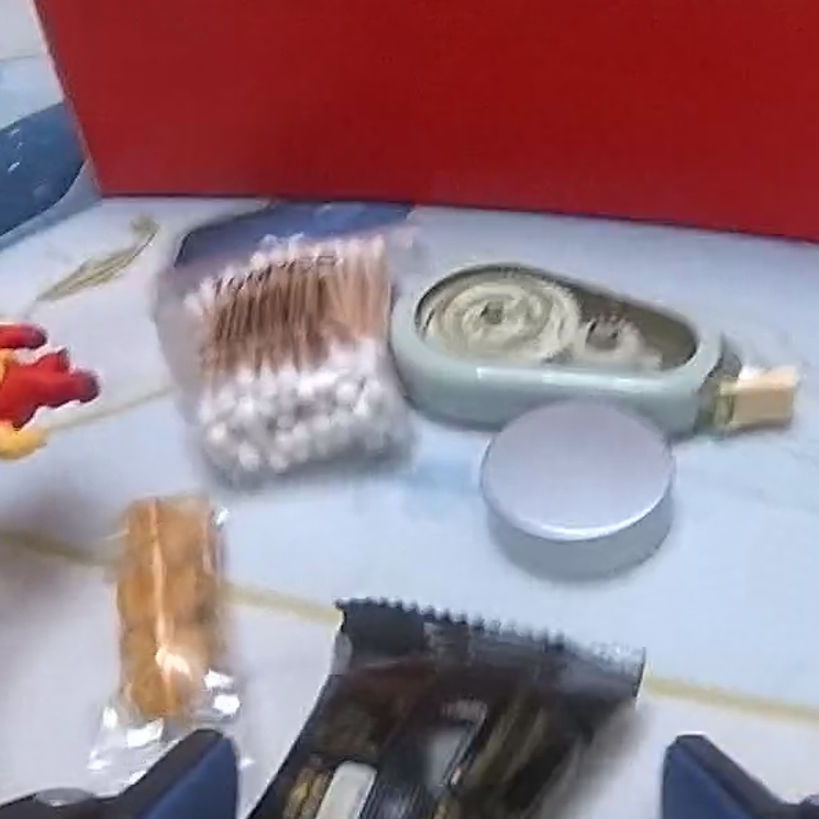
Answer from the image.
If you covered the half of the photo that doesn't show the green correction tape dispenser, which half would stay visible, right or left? Right.
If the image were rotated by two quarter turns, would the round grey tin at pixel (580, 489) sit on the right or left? Left.
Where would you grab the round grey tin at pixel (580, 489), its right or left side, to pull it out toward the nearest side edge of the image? Right.
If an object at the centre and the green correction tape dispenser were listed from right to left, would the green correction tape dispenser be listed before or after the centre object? Before.
